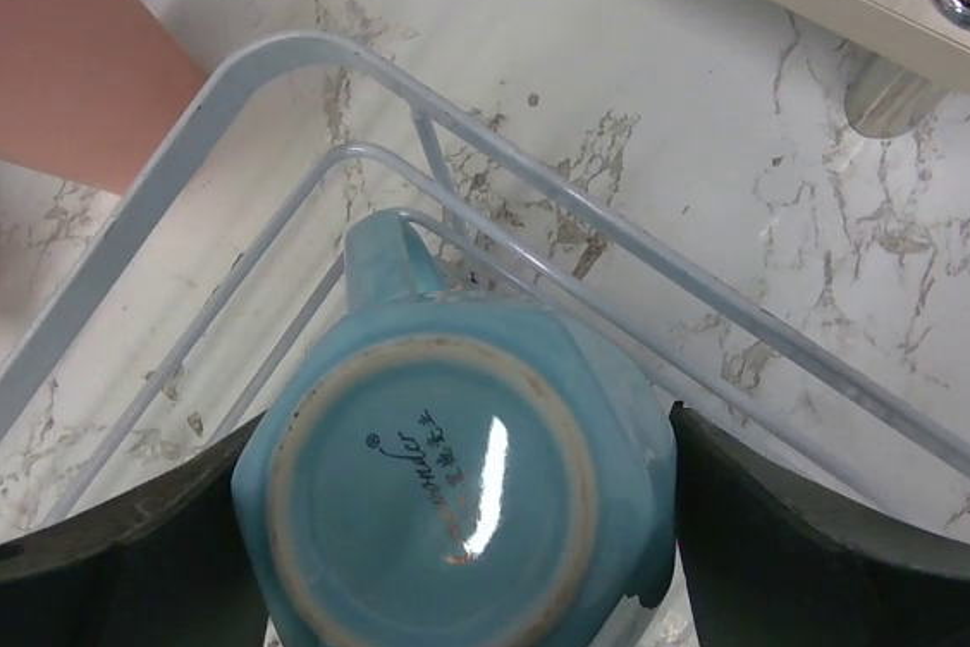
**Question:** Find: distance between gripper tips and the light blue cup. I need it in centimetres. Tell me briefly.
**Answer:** It's 5.6 centimetres.

